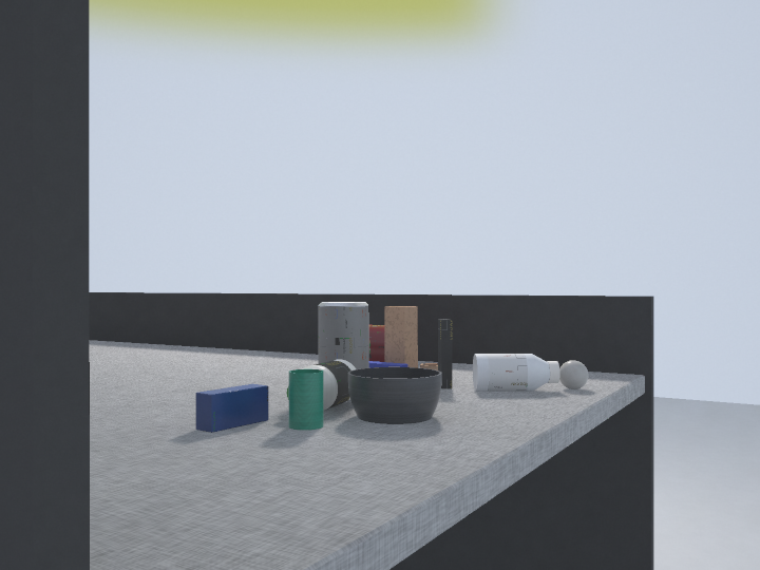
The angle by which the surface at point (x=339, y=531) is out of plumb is 90°.
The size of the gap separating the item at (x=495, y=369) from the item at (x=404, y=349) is 150 mm.
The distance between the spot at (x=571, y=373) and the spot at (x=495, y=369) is 109 mm.
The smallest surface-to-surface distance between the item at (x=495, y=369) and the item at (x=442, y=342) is 29 mm.
